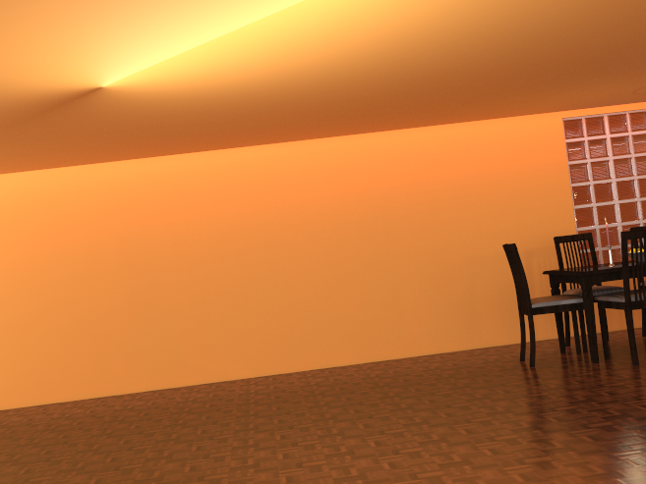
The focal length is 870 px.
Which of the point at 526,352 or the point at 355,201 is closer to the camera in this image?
the point at 526,352

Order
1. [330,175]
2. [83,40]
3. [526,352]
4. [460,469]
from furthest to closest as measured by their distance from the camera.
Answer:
[330,175], [526,352], [460,469], [83,40]

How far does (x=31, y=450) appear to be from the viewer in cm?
479

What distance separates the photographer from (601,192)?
6930 mm

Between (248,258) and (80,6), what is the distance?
4.18 metres

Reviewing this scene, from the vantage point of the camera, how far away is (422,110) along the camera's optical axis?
556cm

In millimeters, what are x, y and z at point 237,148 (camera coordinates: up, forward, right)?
(719, 6699, -659)

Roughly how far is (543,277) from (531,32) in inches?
136

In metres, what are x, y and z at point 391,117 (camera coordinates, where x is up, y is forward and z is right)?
(0.82, 5.70, 0.45)

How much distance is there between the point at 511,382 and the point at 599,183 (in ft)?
8.05

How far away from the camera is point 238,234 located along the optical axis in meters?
6.69

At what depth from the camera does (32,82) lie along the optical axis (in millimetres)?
3501

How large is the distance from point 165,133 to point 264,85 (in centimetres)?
125

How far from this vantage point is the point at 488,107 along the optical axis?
5.80 metres

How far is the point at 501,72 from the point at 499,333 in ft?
9.24

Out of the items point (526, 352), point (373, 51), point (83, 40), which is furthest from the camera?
point (526, 352)

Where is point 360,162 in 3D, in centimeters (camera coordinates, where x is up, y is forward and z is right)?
(62, 677, 29)

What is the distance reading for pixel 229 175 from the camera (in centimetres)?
669

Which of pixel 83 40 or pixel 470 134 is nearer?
pixel 83 40

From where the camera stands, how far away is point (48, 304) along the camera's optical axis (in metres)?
6.57

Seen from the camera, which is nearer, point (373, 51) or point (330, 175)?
point (373, 51)

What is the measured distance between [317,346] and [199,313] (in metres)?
0.94

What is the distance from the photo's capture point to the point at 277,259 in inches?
264
